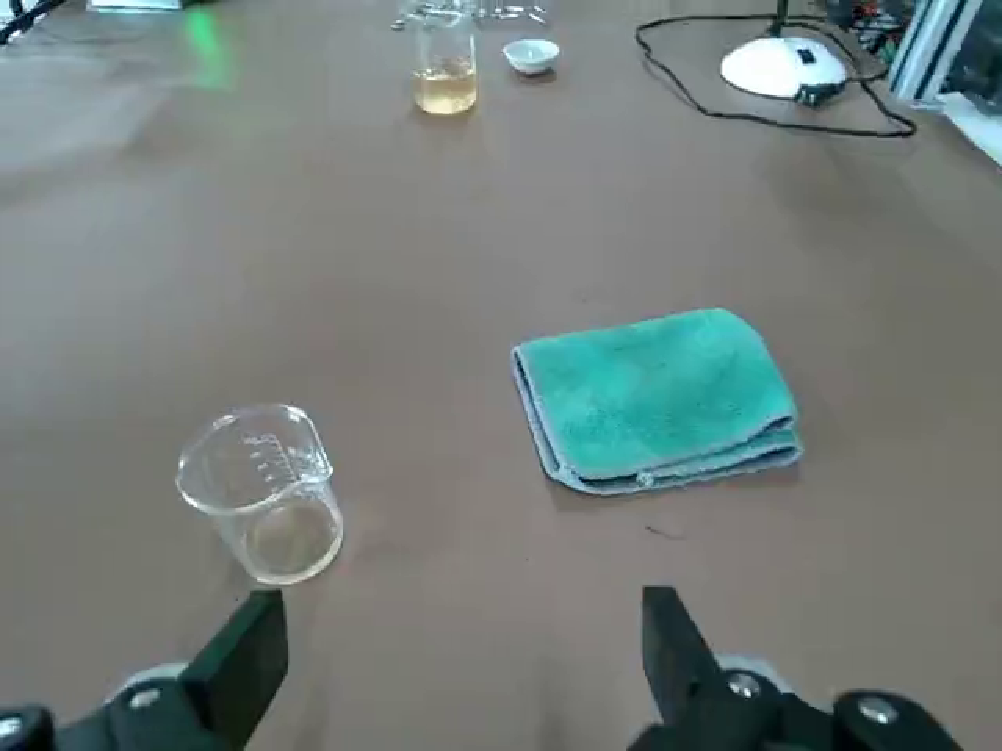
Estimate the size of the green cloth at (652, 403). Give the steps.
True size ≈ 14.6 cm
Edge pixels: (531, 426), (784, 380)
Size in the image = √((784 - 531)² + (426 - 380)²) = 257 px
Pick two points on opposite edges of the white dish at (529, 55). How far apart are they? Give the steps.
True size ≈ 6.1 cm
Edge pixels: (506, 57), (556, 57)
Size in the image = 556 - 506 = 50 px
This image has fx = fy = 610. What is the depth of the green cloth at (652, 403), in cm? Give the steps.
Distance from the camera = focal length · true size / size in the image = 610 · 14.6 / 257 = 34.7 cm
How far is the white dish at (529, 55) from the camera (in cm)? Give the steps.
Distance from the camera = focal length · true size / size in the image = 610 · 6.1 / 50 = 74.4 cm
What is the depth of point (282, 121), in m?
0.674
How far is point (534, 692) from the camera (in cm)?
25.8
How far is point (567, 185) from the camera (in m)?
0.556
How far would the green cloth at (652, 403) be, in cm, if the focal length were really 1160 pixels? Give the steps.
Distance from the camera = focal length · true size / size in the image = 1160 · 14.6 / 257 = 65.9 cm
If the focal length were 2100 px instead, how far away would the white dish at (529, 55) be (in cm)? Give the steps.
Distance from the camera = focal length · true size / size in the image = 2100 · 6.1 / 50 = 256.2 cm
